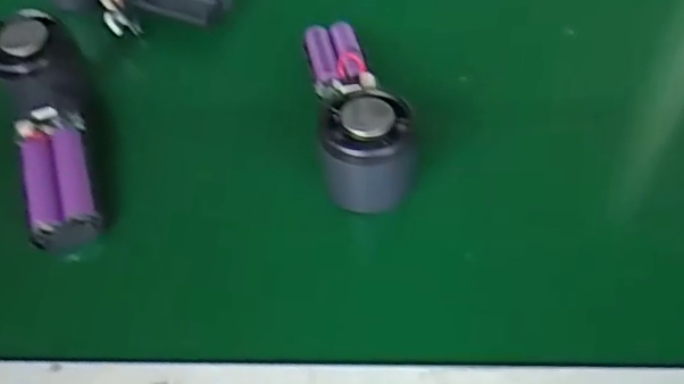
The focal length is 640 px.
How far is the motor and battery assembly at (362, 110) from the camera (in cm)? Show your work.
Endpoints: (349, 24), (378, 213)
Physical span ≈ 12.2 cm
Span in pixels = √((378 − 349)² + (213 − 24)²) = 191 px
Depth = focal length × physical span / span in pixels = 640 × 12.2 / 191 = 40.9 cm
